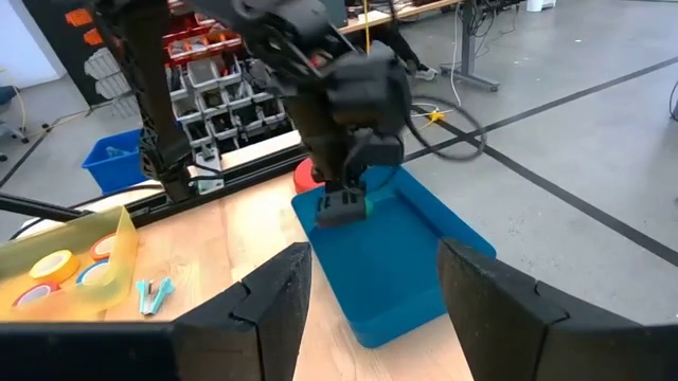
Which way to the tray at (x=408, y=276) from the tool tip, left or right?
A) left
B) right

B)

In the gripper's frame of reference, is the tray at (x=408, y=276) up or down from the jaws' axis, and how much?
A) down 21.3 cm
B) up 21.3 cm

A)

